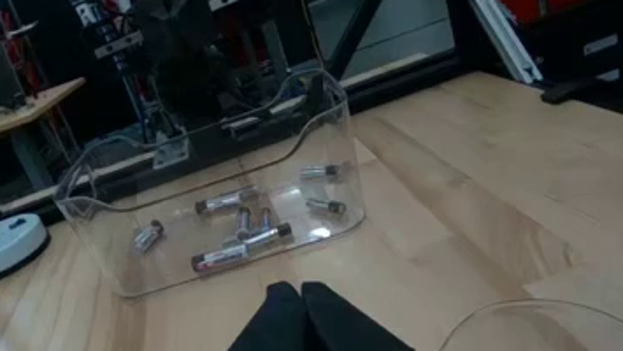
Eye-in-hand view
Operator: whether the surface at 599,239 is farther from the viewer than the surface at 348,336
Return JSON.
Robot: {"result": true}
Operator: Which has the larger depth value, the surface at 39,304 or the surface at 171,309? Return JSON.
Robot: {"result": "surface at 39,304"}
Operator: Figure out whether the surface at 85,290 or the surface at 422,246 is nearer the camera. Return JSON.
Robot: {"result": "surface at 422,246"}
